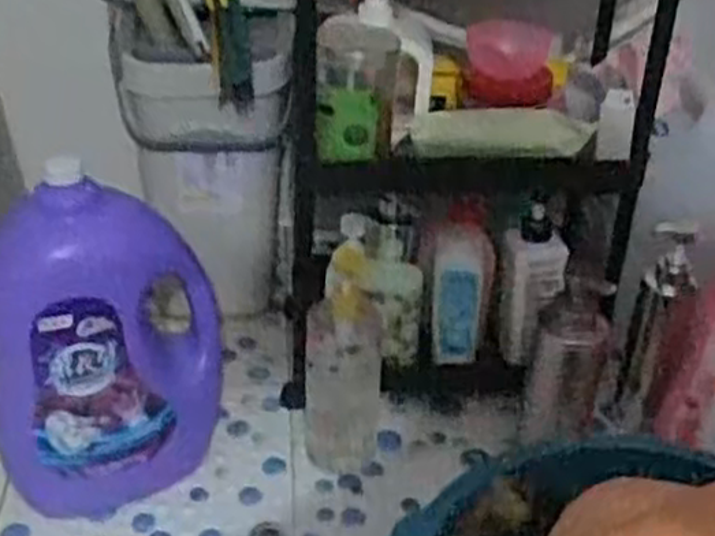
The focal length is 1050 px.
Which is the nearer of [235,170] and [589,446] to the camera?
[589,446]

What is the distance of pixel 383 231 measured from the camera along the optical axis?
3.573ft

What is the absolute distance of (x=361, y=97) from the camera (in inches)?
38.01

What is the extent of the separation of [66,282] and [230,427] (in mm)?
308

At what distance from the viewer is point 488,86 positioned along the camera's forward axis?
109.9 centimetres

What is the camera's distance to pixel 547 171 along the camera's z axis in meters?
1.058

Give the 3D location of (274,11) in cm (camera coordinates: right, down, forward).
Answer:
(-9.9, -30.4, 123.9)

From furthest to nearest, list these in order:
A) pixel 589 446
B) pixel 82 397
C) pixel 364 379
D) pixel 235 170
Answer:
pixel 235 170
pixel 364 379
pixel 82 397
pixel 589 446

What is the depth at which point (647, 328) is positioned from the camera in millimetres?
1128

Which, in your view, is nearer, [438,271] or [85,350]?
[85,350]

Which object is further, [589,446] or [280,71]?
[280,71]

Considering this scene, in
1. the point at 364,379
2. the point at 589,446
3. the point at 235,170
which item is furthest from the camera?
the point at 235,170

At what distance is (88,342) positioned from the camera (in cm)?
90.8

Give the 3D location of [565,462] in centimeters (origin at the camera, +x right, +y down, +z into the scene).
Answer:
(16.5, 15.5, 82.9)

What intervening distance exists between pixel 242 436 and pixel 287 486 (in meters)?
0.087

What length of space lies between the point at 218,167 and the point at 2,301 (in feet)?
0.937

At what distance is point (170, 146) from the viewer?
3.720 feet

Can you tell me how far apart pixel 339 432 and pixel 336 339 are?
0.360 feet

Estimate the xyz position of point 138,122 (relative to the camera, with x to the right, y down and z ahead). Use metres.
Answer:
(-0.233, -0.155, 1.117)

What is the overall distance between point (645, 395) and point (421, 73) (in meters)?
0.448

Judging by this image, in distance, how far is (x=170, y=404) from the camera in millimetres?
1005

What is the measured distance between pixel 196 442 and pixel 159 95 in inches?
14.41

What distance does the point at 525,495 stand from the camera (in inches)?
31.74
